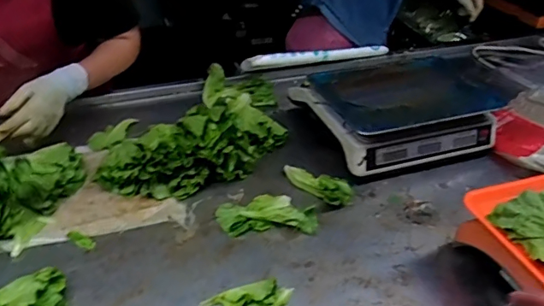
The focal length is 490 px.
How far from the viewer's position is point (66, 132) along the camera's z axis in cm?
104.2

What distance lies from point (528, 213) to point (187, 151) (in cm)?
51.5

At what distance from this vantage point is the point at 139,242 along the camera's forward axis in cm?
76.7

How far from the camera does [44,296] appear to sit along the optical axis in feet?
2.06

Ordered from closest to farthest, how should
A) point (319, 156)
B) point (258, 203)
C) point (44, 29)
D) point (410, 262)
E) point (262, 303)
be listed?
point (262, 303) → point (410, 262) → point (258, 203) → point (44, 29) → point (319, 156)

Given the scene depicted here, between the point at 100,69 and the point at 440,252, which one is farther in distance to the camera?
the point at 100,69

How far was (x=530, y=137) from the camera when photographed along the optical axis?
1066mm

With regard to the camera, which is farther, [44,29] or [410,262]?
[44,29]

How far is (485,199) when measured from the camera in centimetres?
68.5

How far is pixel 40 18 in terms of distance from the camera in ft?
2.98

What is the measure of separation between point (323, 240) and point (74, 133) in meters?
0.60

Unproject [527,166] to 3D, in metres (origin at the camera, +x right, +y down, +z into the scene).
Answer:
(0.514, 0.027, 0.979)

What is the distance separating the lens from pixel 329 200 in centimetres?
83.4

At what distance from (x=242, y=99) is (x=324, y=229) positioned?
0.44 meters

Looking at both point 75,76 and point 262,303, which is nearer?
point 262,303

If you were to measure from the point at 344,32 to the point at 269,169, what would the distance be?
721mm

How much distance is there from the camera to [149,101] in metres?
1.14

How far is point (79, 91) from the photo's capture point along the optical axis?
0.97 metres

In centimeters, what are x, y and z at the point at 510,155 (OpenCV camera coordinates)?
(48.0, 0.6, 97.9)

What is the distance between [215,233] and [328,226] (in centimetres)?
18.6

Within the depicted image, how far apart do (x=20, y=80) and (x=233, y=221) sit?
0.51m

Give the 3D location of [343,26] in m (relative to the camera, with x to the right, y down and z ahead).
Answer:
(0.216, -0.383, 1.467)

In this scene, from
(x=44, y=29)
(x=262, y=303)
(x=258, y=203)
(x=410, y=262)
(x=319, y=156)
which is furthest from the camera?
(x=319, y=156)
